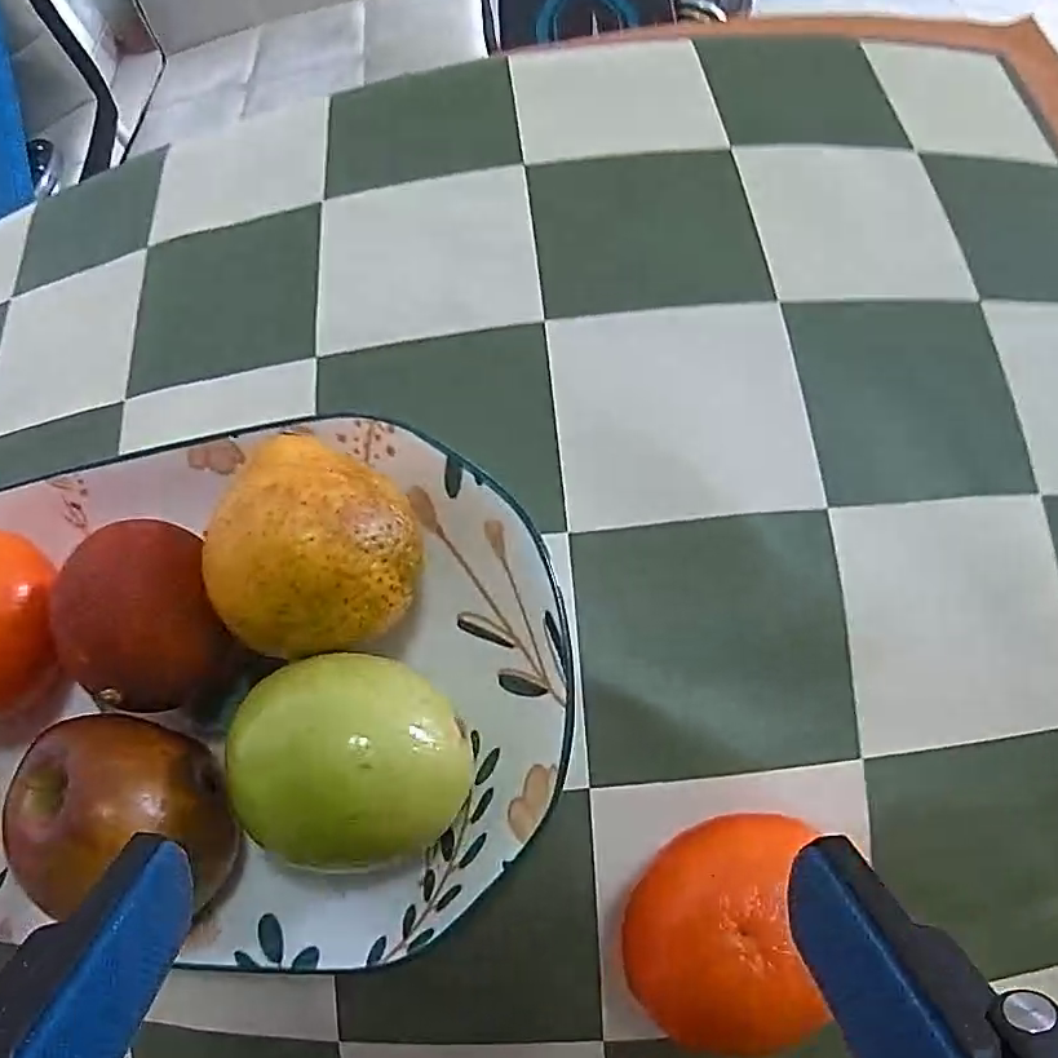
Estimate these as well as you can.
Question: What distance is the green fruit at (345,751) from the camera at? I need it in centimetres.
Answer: 17.5 centimetres.

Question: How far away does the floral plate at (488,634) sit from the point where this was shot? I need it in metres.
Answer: 0.217 metres.

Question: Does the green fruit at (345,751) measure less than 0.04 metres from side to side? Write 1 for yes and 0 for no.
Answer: 0

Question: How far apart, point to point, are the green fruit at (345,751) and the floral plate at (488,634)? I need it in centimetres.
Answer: 5.8 centimetres.

